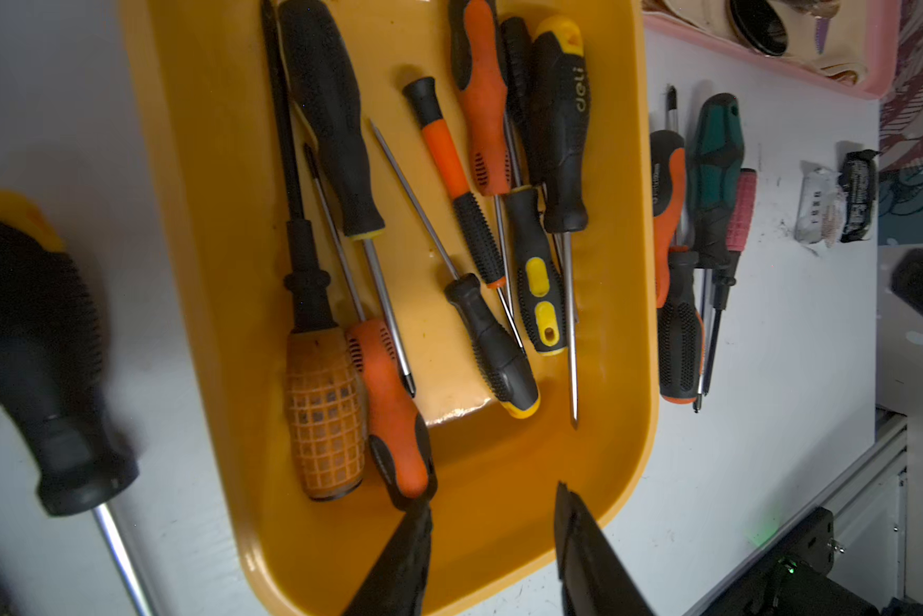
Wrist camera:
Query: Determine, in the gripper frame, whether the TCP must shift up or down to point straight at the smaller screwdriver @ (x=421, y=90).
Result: You'd move up.
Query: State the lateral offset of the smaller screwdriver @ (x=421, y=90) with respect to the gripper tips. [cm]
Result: Something like 3.2 centimetres to the left.
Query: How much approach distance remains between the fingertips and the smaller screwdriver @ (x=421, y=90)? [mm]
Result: 117 millimetres from the fingertips.
